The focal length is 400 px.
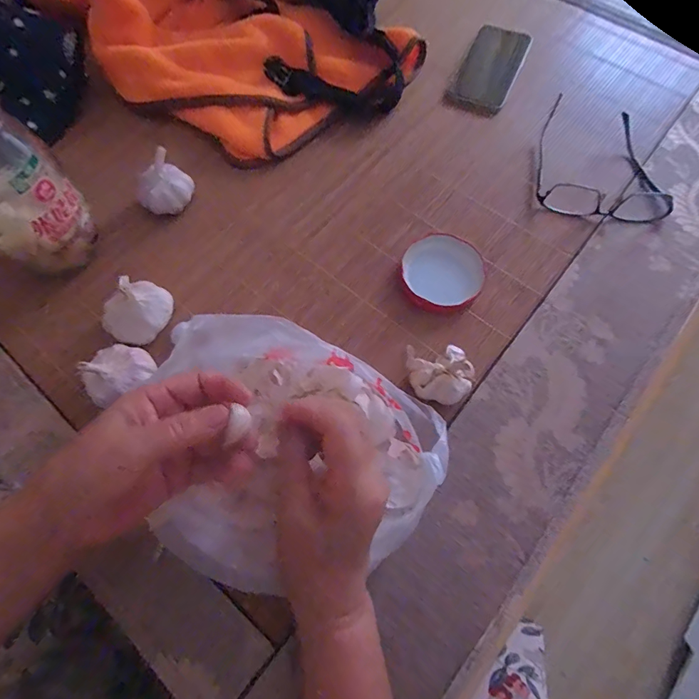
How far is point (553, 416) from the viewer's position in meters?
0.357

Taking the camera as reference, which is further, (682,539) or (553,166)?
(682,539)

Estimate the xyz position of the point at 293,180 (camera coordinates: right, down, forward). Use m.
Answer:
(-0.065, -0.191, 0.460)

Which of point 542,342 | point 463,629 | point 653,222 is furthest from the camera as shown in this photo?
point 653,222

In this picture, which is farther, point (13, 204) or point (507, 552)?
point (13, 204)

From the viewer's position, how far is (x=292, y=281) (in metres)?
0.406

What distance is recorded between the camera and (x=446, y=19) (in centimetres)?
58.1

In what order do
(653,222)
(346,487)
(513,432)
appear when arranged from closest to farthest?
(346,487) → (513,432) → (653,222)

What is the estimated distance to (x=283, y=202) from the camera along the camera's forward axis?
0.448 meters

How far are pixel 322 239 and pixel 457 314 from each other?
16.1cm

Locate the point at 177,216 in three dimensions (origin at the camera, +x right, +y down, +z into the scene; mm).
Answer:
(-186, -142, 431)

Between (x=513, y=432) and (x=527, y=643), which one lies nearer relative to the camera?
(x=513, y=432)

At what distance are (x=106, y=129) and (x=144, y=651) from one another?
550 millimetres

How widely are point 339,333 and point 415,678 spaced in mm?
275

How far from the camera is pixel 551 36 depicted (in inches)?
22.30

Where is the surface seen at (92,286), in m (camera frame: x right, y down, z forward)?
(-0.261, -0.064, 0.401)

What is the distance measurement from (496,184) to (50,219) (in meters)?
0.447

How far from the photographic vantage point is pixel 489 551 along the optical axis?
31.2cm

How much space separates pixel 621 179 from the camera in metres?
0.470

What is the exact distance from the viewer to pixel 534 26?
0.578 metres

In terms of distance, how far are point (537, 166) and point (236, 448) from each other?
0.457m

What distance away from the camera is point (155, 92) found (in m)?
0.476

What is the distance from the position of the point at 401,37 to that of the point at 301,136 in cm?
19.7
